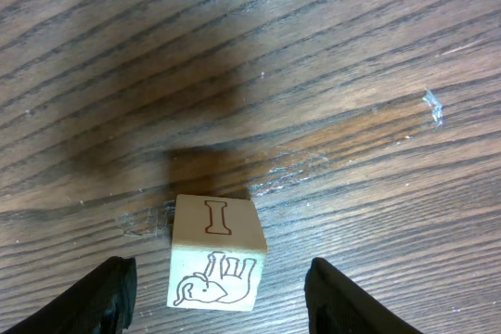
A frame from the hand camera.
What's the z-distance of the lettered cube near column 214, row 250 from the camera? Around 0.093 metres.
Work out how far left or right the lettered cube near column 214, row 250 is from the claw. Right: 0.002 metres.
